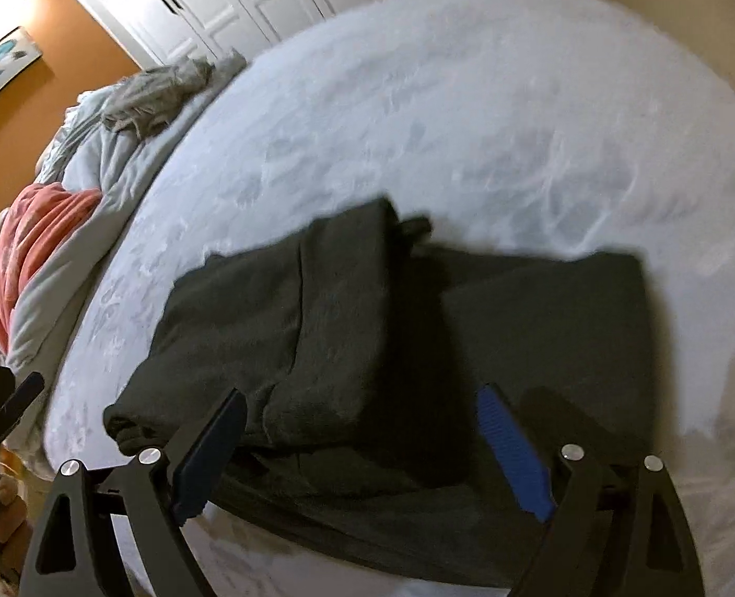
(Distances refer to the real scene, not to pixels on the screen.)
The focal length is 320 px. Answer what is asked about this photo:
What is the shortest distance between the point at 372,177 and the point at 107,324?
0.486 metres

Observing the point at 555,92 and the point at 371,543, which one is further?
the point at 555,92

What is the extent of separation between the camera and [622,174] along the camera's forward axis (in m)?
0.170

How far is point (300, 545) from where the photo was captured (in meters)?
0.145

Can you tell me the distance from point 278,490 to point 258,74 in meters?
1.127

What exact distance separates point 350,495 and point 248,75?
127.1 centimetres

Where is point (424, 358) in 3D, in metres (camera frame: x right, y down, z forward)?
(0.028, 0.029, 0.155)

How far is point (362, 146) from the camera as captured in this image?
311mm

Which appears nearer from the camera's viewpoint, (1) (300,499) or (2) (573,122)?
(1) (300,499)

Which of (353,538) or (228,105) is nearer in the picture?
(353,538)

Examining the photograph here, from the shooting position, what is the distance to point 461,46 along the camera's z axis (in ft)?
1.216

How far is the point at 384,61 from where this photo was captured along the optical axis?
434 mm

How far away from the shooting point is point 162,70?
0.879 m

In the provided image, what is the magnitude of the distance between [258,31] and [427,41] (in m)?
1.910

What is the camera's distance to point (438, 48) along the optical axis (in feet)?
1.283

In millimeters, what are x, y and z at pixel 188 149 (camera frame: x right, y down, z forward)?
(-470, -393, 685)

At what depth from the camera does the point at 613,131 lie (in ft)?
0.621
